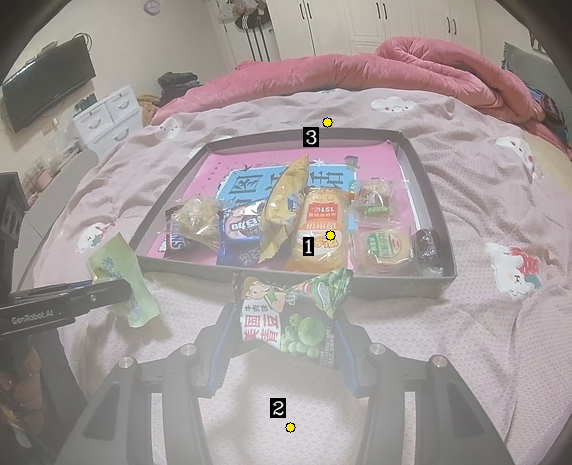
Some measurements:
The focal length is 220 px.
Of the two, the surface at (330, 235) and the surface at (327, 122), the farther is the surface at (327, 122).
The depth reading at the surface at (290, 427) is 10.4 centimeters.
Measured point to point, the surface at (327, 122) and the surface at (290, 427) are 39.0 centimeters apart.
